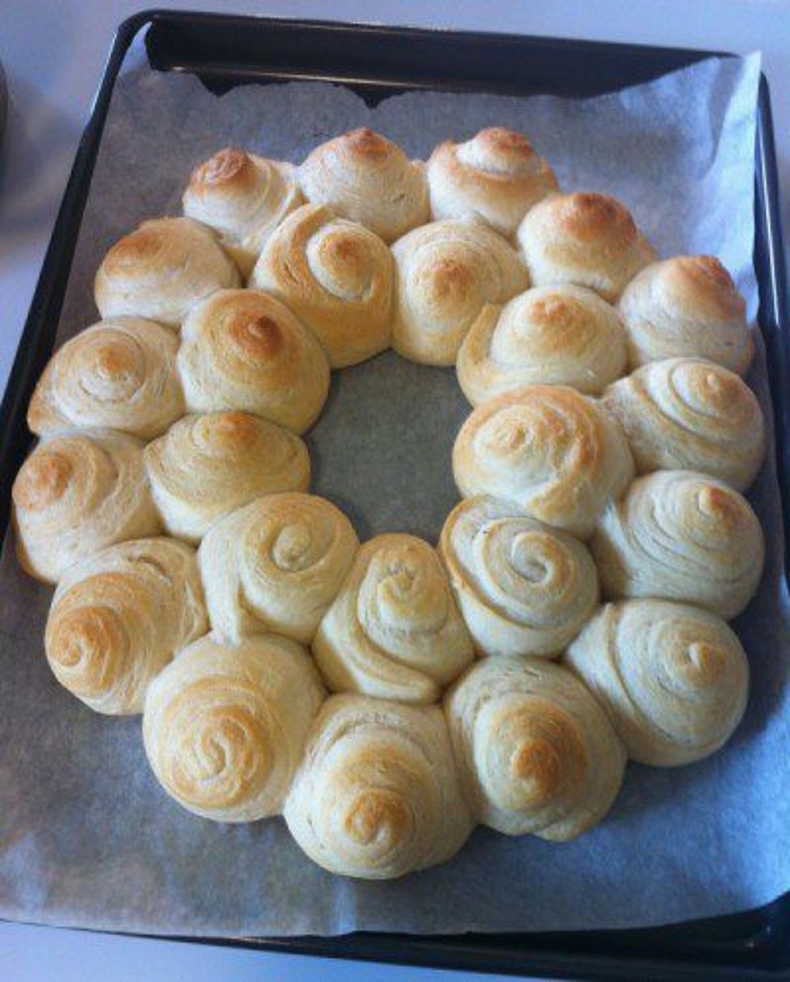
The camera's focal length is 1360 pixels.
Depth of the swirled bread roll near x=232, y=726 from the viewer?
approximately 56.1 centimeters
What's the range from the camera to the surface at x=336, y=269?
approximately 66.5 centimeters
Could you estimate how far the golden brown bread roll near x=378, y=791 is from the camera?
approximately 55.0 centimeters
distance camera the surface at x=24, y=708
approximately 61.7 centimeters
